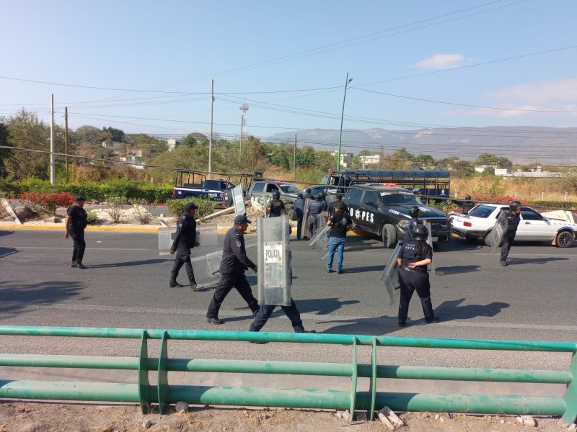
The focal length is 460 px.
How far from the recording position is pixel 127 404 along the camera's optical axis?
13.8 ft

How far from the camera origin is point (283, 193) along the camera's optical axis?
68.4 ft

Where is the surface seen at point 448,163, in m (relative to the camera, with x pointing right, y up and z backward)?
(23.93, 7.80, -68.75)

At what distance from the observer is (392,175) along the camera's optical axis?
88.9 feet

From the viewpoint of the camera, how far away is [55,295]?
8.39 meters

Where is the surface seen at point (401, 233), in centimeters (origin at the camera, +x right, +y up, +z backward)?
(323, -51, -1320)

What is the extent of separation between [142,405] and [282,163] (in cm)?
7214

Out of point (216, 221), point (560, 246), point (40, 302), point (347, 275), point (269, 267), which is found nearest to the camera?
point (269, 267)

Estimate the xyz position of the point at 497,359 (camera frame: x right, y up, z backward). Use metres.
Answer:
(2.58, -1.78, -5.70)

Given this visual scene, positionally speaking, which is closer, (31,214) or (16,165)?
(31,214)

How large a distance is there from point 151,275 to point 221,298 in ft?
12.9

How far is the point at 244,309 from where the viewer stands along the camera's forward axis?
7.69 m

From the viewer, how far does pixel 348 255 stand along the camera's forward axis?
504 inches

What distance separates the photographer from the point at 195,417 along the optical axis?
399cm

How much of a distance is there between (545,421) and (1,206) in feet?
65.2

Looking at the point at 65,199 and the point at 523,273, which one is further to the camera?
the point at 65,199

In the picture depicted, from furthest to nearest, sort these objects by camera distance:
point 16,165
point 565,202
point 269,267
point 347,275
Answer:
point 16,165
point 565,202
point 347,275
point 269,267

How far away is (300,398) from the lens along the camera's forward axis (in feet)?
13.1

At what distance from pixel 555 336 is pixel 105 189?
26218 millimetres

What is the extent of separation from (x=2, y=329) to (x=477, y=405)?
4.16 meters

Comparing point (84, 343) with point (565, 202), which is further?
point (565, 202)

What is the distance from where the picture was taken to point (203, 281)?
8750mm

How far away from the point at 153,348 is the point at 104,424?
7.02 feet
